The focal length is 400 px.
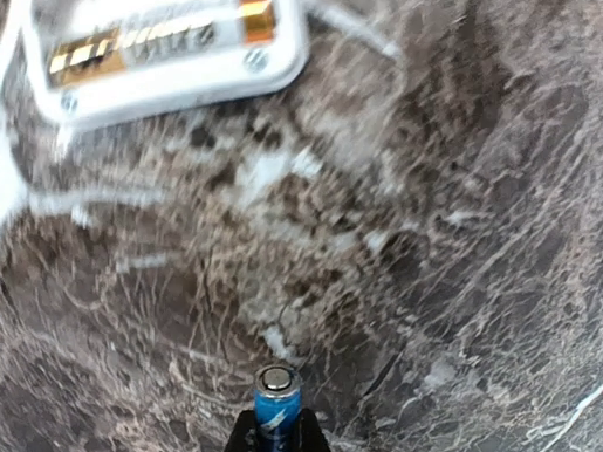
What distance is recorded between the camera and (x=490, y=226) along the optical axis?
0.095 m

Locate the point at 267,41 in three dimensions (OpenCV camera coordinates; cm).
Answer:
(-0.6, -3.2, 6.4)

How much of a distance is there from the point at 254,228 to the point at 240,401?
0.055 metres

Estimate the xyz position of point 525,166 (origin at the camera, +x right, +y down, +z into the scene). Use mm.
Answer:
(56, -15, 90)

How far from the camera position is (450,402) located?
11.7 centimetres

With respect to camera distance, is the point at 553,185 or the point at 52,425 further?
the point at 52,425

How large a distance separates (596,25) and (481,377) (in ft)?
0.357

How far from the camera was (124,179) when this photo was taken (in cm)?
8.4

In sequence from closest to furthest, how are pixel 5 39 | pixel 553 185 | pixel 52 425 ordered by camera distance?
1. pixel 5 39
2. pixel 553 185
3. pixel 52 425

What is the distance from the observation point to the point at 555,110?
0.278 feet

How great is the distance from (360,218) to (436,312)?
3.6 centimetres

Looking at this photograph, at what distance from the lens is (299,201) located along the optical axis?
0.293ft

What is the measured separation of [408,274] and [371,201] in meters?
0.022

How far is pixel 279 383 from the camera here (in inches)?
3.27

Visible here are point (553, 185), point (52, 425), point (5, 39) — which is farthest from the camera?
point (52, 425)

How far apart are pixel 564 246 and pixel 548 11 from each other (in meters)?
0.064

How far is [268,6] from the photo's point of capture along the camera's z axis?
2.43 inches

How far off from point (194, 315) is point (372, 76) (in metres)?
0.071

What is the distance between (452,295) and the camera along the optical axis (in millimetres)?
101

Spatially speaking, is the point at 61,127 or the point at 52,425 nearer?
the point at 61,127

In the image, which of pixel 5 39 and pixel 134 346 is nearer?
pixel 5 39

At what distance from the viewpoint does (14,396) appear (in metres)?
0.108

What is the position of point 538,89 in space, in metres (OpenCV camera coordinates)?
(0.058, -0.033, 0.083)
